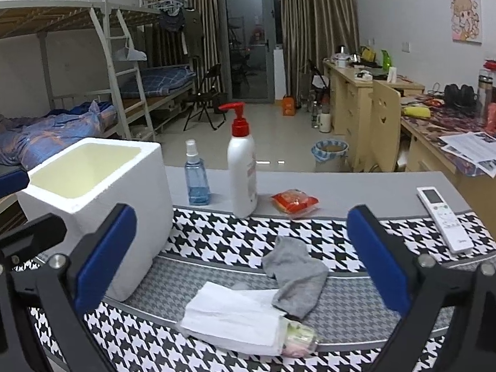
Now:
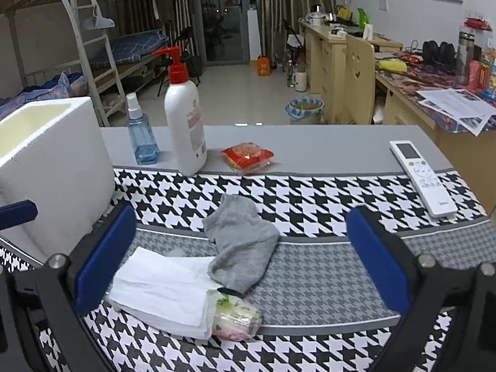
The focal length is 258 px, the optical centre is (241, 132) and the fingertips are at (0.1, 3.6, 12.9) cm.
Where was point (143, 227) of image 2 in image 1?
[204, 264]
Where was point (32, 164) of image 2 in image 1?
[110, 205]
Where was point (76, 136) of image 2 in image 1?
[147, 180]
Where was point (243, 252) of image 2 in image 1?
[300, 285]
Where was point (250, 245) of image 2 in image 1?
[307, 279]
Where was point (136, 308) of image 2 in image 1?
[209, 333]
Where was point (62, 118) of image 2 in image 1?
[137, 163]
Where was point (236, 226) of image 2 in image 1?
[290, 264]
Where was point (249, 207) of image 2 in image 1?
[301, 248]
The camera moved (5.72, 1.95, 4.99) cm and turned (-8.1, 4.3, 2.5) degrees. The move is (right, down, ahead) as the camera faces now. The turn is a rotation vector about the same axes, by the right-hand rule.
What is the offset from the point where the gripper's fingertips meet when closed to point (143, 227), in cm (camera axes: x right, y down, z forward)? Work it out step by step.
In image 1: (204, 264)
Lens distortion: too large to triangulate
Depth ~ 31.2 cm
Right of the camera ~ -13.1 cm
Down from the camera ~ 12.7 cm
From the fingertips = (right, down, depth) - fingertips = (-13.1, 12.7, 31.2) - (0.1, 3.6, 12.9) = (-13.2, 9.1, 18.3) cm
Between the fingers? no
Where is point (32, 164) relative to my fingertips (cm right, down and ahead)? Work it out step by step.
In image 1: (110, 205)
Lens distortion: too large to triangulate
Depth ~ 20.4 cm
Right of the camera ~ -22.1 cm
Down from the camera ~ 3.4 cm
From the fingertips = (right, down, depth) - fingertips = (-22.1, 3.4, 20.4) - (0.1, 3.6, 12.9) = (-22.2, -0.2, 7.5) cm
Between the fingers? no
